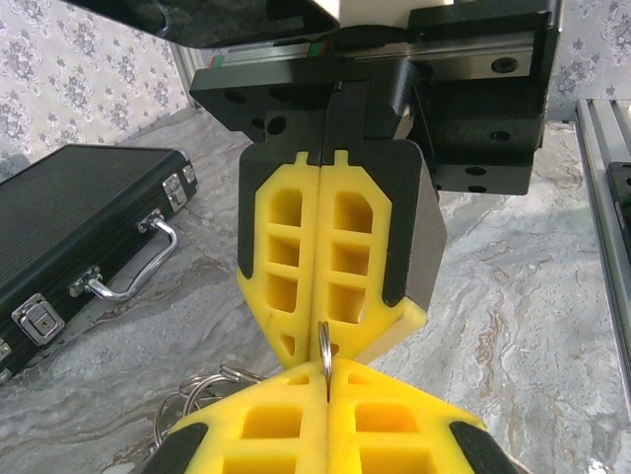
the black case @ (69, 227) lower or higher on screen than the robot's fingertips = Higher
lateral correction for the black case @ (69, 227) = Left
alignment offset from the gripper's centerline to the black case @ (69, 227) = Left 239mm, down 75mm
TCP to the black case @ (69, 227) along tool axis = 257mm
